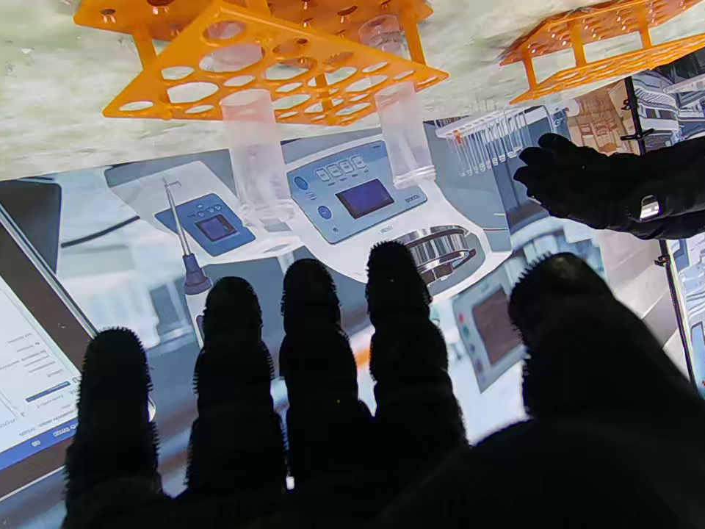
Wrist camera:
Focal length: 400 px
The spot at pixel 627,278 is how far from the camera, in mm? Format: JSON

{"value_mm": 2424}

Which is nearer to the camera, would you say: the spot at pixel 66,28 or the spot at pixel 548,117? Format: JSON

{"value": "spot at pixel 66,28"}

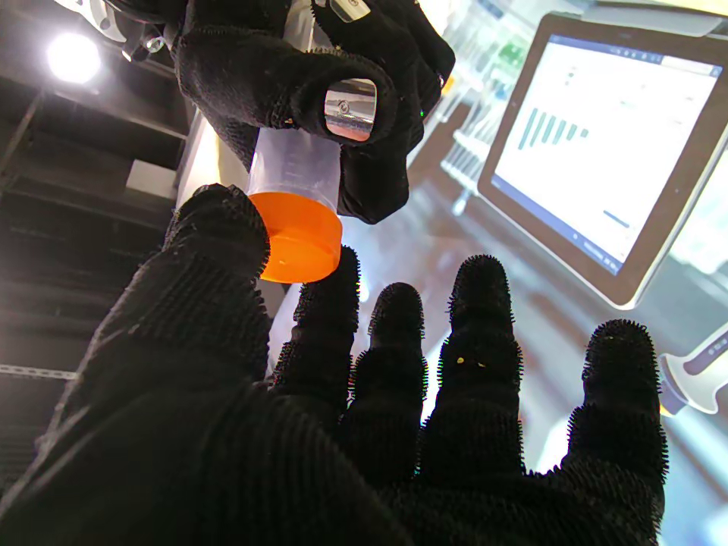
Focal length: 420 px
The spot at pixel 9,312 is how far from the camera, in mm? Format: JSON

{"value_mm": 2699}

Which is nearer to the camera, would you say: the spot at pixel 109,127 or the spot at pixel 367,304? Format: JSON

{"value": "spot at pixel 367,304"}

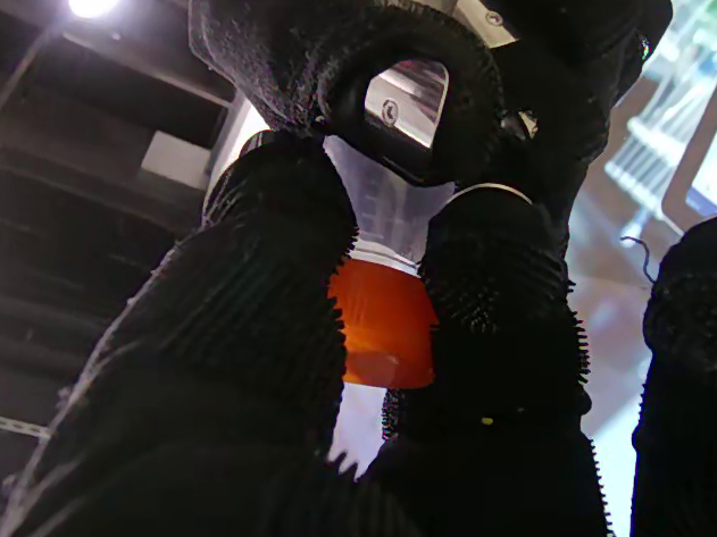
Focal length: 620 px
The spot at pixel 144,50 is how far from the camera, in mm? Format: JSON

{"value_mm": 4690}

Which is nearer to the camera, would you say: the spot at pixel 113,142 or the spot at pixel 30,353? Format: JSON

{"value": "spot at pixel 30,353"}

